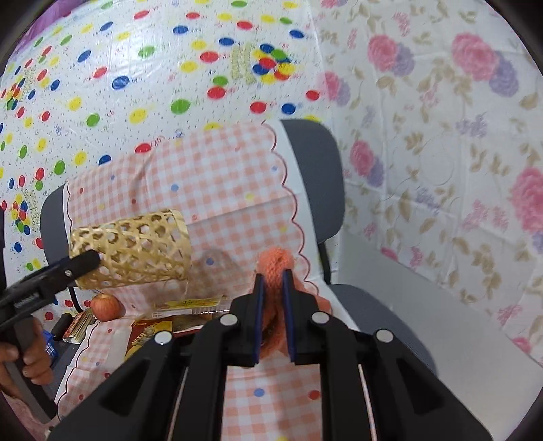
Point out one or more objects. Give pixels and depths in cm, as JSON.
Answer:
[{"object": "grey chair", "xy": [316, 163], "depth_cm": 39.5}]

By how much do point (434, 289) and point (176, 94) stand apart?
853 millimetres

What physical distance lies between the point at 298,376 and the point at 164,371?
26.0cm

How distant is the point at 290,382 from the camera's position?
0.23 meters

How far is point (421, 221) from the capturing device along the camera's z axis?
1.356ft

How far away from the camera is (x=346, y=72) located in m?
0.47

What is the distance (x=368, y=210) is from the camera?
0.60 metres

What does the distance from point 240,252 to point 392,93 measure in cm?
52.3

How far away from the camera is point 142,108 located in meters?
0.42

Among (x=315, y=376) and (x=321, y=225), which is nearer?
(x=315, y=376)

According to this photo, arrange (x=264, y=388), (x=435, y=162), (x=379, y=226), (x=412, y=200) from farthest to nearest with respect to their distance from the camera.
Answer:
(x=379, y=226), (x=412, y=200), (x=435, y=162), (x=264, y=388)

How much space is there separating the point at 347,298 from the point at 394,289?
0.30 m

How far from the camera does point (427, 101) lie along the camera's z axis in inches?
11.30

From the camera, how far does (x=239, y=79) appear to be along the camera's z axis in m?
0.48

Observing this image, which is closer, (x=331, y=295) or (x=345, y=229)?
(x=331, y=295)

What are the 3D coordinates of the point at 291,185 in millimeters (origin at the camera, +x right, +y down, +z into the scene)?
(40, -83, 395)

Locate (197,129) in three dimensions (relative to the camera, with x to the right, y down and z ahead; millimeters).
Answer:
(-201, -271, 499)

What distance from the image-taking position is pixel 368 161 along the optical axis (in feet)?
1.77
